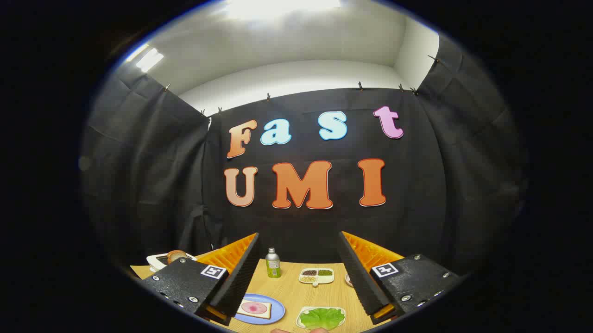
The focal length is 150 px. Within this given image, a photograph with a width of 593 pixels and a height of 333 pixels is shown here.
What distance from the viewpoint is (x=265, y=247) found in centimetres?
88.7

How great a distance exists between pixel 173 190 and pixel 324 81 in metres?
1.859

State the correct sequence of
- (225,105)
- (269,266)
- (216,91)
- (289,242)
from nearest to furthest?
(269,266) < (289,242) < (225,105) < (216,91)

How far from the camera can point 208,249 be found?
92.0 cm

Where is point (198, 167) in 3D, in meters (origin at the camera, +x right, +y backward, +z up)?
(-0.891, -1.107, 0.050)

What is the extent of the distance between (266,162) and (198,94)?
2.104 metres

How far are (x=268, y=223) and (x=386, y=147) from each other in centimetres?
92.0

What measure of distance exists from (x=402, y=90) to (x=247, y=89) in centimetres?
165.8

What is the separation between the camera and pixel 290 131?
0.999m

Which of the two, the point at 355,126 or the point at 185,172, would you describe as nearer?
the point at 355,126

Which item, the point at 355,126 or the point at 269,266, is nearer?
the point at 269,266

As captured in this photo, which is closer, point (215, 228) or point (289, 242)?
point (289, 242)

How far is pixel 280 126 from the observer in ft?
3.358

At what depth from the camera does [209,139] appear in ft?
4.004

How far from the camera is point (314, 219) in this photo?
0.840m

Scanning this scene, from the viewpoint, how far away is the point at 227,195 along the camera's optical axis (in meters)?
1.045

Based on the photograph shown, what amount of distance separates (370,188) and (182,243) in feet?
4.593

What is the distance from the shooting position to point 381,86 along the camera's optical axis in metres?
1.240

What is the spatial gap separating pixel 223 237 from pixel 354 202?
42.08 inches

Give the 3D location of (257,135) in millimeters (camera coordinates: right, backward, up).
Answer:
(-318, -1068, 319)

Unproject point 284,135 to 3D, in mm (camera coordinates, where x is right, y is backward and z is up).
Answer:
(-111, -1001, 288)

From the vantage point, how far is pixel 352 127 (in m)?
0.890

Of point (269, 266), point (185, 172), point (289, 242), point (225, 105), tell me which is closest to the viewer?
point (269, 266)
